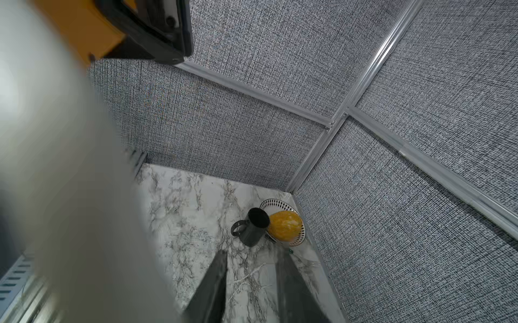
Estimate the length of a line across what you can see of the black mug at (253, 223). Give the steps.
Real size ~ 12.1 cm
Edge pixels: (240, 239), (264, 211)
Apparent size = sqrt((264 - 240)**2 + (239 - 211)**2) = 37 px
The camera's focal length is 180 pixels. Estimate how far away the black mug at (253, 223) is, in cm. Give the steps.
Distance from the camera = focal length * real size / apparent size = 180 * 12.1 / 37 = 58.9 cm
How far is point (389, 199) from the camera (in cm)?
57.9
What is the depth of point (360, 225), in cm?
64.9
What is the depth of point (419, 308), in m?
0.46
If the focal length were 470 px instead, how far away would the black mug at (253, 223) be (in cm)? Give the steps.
Distance from the camera = focal length * real size / apparent size = 470 * 12.1 / 37 = 153.7 cm
